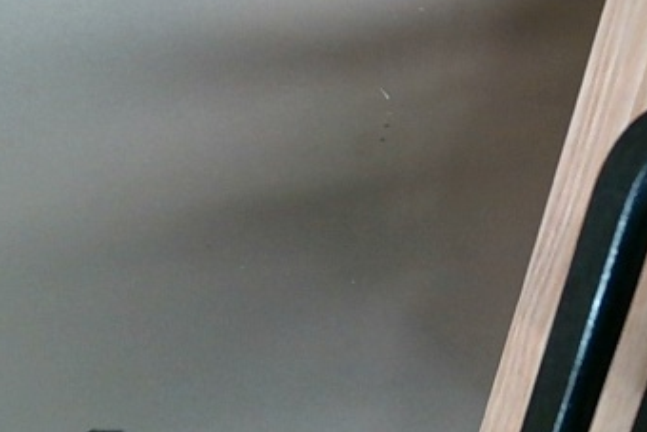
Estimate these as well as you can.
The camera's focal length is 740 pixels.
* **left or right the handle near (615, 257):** right
